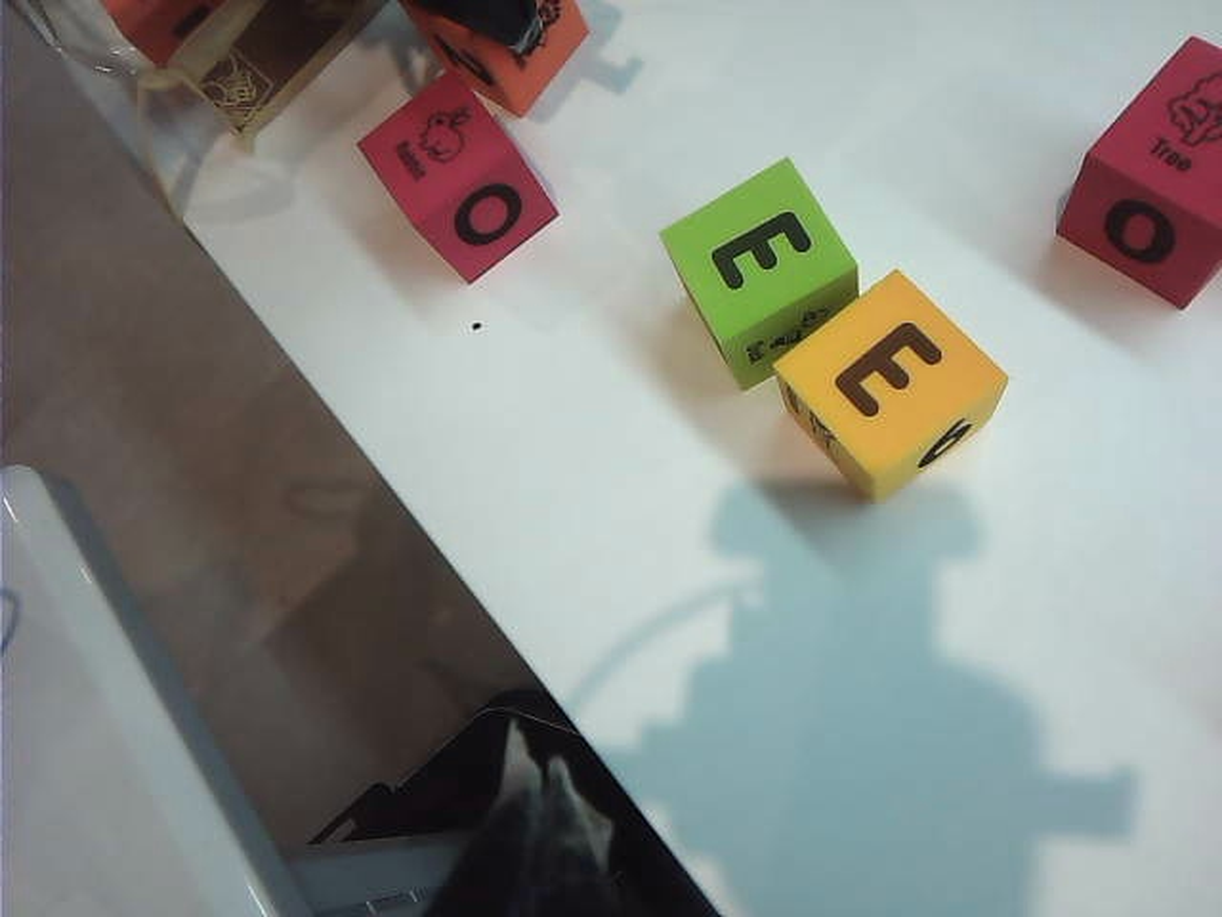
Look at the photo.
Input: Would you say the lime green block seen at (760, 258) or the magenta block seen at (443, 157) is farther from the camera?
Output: the magenta block
